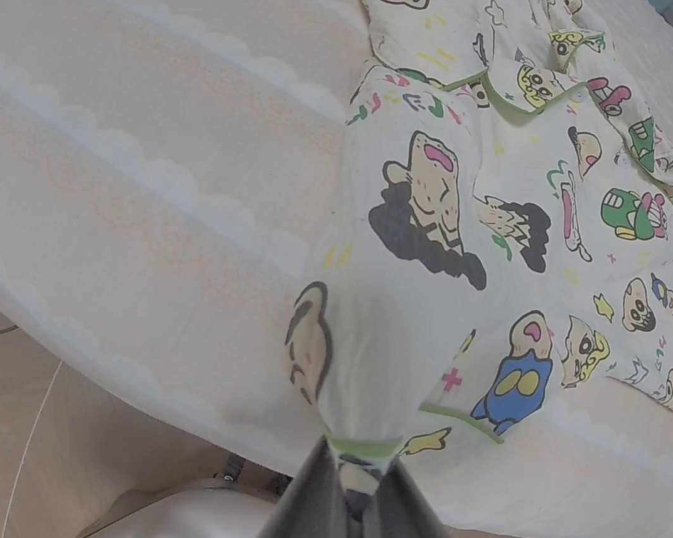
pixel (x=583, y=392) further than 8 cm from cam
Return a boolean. true
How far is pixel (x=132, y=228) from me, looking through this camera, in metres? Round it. Its depth is about 0.12 m.
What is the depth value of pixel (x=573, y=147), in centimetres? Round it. I'd estimate 19 cm.
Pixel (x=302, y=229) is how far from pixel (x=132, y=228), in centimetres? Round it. Just about 7 cm.
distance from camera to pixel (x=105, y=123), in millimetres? Roughly 123 mm.
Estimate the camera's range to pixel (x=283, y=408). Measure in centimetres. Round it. Roughly 12 cm.
